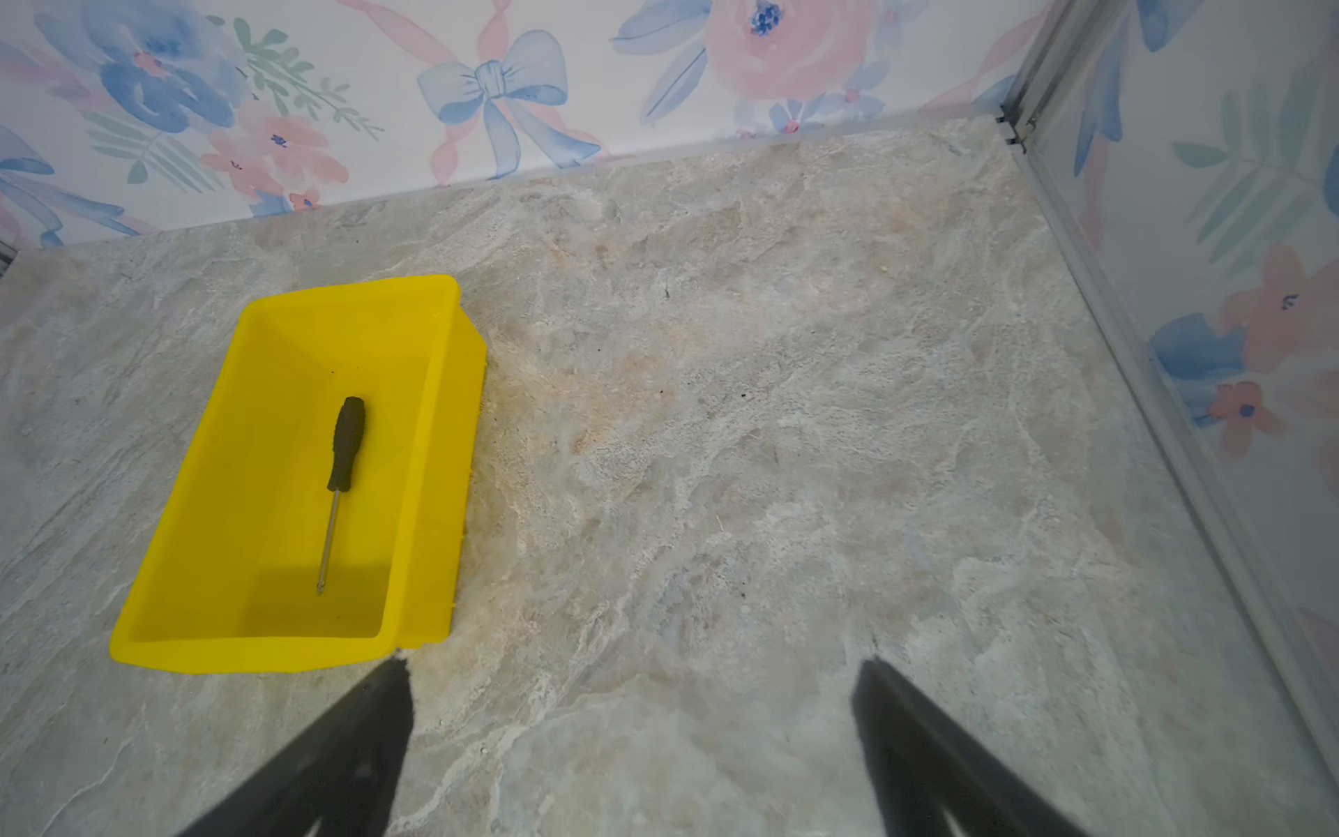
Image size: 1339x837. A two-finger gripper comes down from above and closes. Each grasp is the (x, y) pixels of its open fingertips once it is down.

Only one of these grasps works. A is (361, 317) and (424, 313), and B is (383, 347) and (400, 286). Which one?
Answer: B

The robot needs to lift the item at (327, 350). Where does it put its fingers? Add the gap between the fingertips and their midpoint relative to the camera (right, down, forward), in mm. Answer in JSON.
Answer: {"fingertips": [[293, 721], [298, 596]], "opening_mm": 66, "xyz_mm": [-203, 133, 279]}

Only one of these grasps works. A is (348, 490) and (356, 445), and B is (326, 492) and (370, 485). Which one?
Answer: B

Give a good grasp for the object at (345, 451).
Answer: [[317, 498], [372, 503]]

